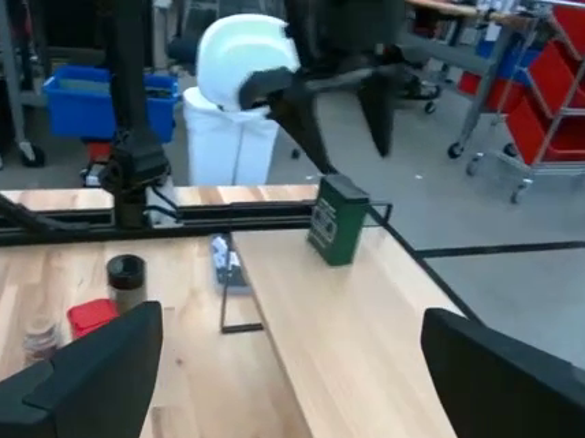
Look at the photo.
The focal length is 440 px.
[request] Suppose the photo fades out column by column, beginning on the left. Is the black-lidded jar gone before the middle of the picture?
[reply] Yes
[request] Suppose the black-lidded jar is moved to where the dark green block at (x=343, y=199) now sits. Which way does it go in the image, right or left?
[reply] Right
